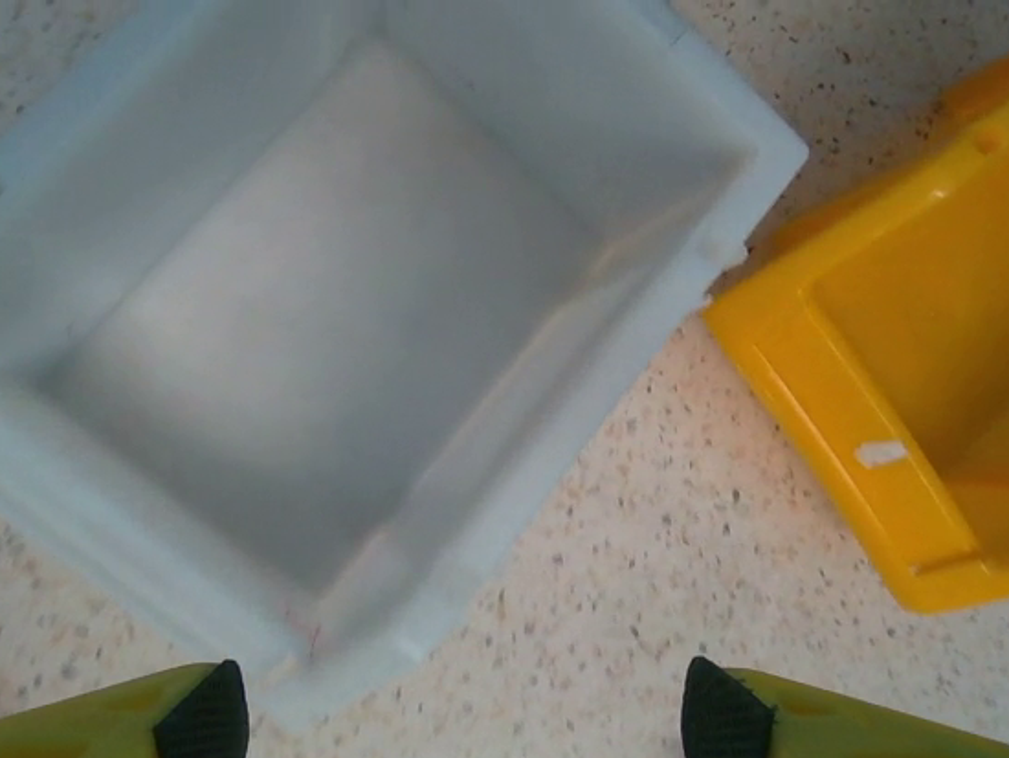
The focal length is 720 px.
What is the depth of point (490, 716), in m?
0.22
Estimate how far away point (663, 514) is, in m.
0.23
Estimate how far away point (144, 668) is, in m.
0.20
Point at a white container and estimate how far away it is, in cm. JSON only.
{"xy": [276, 320], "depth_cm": 21.0}
